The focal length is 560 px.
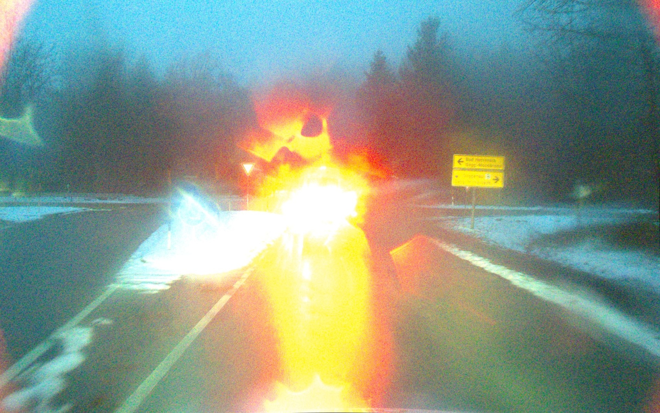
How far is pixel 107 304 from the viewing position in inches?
299

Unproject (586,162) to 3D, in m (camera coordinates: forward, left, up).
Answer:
(18.94, -8.58, 1.31)

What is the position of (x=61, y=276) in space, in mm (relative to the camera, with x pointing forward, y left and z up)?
(10001, 4930, -1251)

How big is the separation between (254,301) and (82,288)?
2.91 meters

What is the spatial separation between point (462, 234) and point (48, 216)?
18363 millimetres

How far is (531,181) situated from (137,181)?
57.9ft

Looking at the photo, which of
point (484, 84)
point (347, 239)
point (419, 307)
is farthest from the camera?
point (484, 84)

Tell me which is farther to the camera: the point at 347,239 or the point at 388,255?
the point at 347,239

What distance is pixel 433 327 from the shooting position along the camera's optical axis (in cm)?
698

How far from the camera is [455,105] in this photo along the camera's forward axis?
80.4 ft

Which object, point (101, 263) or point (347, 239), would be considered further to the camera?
point (347, 239)

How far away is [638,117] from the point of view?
1909cm

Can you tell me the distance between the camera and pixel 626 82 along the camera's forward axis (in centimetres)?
1832

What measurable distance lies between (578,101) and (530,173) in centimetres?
361

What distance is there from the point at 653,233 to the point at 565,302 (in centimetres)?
1166

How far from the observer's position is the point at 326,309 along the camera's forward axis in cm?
756

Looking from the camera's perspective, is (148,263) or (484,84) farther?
(484,84)

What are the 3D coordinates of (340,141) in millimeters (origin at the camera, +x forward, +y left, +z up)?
(71899, -705, 7584)

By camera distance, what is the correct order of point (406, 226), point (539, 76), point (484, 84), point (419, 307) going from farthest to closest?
point (406, 226), point (484, 84), point (539, 76), point (419, 307)

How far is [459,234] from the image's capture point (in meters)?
21.8

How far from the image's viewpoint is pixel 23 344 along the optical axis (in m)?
5.65

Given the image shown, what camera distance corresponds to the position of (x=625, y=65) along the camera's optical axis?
1881 centimetres

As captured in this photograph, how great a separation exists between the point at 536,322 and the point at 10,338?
20.3ft
